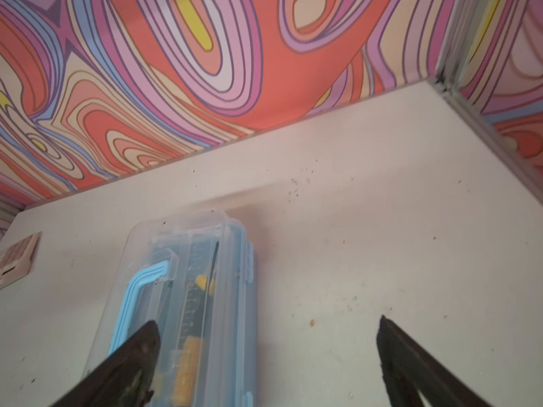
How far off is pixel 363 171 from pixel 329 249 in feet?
0.49

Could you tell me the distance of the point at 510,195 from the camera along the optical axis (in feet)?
1.05

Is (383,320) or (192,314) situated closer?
(383,320)

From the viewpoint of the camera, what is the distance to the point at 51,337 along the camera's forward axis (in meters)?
0.40

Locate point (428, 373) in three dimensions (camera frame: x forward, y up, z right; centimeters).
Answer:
(6.7, -4.6, 4.5)

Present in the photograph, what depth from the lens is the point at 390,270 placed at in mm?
309

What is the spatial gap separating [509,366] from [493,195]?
19.8 cm

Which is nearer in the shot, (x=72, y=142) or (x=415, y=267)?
(x=415, y=267)

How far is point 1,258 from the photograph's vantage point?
20.75 inches

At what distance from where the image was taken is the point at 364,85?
0.51 meters

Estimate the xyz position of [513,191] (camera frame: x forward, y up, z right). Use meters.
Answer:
(0.320, 0.015, 0.329)

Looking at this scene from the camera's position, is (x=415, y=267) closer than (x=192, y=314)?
No

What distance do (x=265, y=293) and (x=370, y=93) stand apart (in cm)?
46.5

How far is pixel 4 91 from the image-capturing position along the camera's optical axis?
450 millimetres

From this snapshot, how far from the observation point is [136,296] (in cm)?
25.3

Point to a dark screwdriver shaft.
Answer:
[213,260]

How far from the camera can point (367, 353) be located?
10.58 inches

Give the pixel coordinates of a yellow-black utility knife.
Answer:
(187, 370)

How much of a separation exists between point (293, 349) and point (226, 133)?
1.504ft
